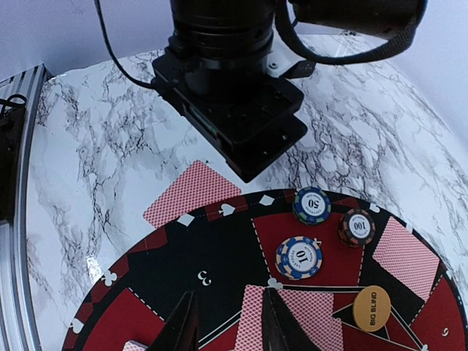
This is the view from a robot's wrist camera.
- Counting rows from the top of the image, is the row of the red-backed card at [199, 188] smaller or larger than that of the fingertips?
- The row number is smaller for the red-backed card at [199, 188].
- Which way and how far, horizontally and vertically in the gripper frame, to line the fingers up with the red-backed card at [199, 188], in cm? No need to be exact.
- To line the gripper up with the red-backed card at [199, 188] in its own frame, it should move 3 centimetres to the left and 4 centimetres down.
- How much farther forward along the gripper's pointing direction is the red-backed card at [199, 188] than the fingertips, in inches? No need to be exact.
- The remaining forward travel before the fingers are even with the red-backed card at [199, 188] is 7 inches.
